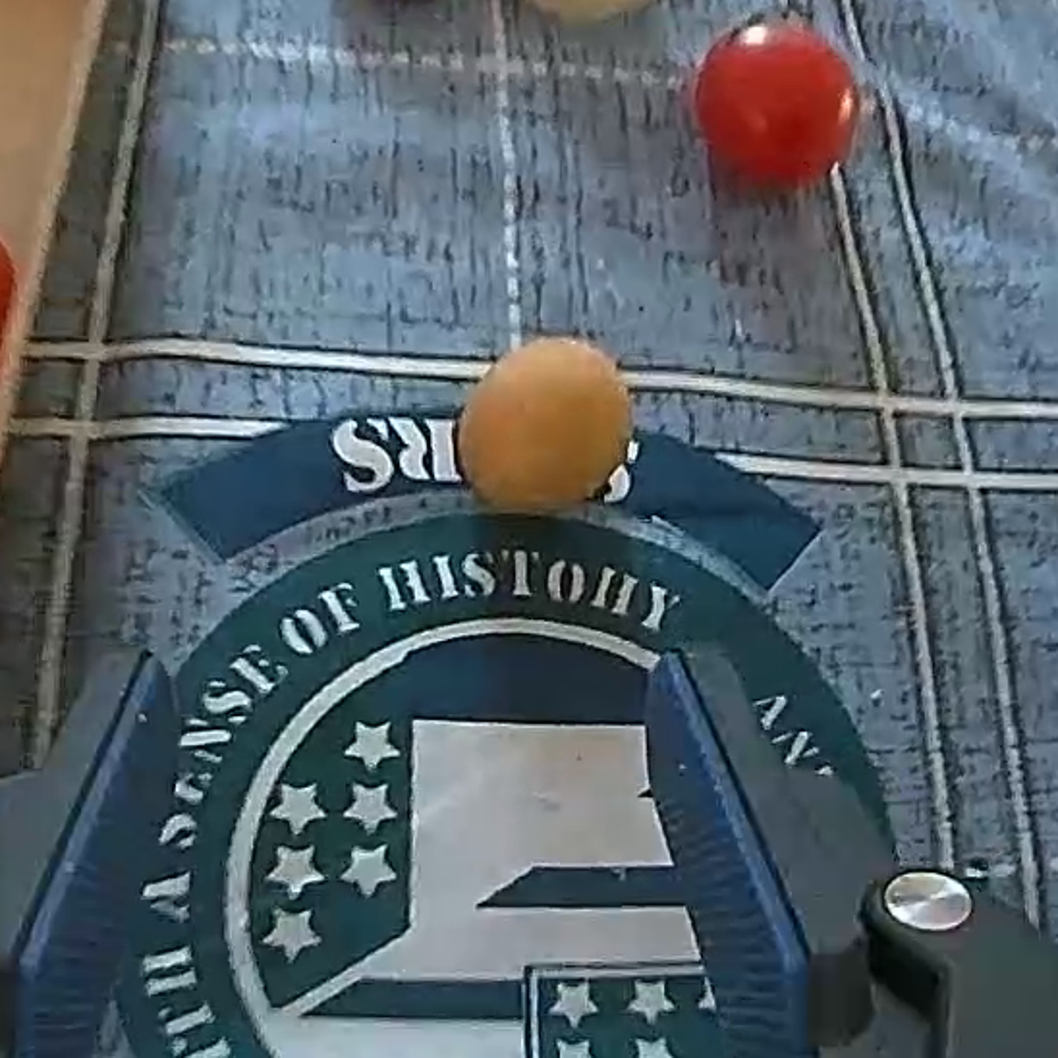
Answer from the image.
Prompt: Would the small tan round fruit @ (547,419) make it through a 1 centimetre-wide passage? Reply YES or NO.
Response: NO

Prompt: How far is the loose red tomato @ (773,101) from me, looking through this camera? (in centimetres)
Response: Looks like 21.1 centimetres.

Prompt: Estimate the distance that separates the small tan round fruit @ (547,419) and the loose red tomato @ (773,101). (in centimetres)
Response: I get 8.1 centimetres.

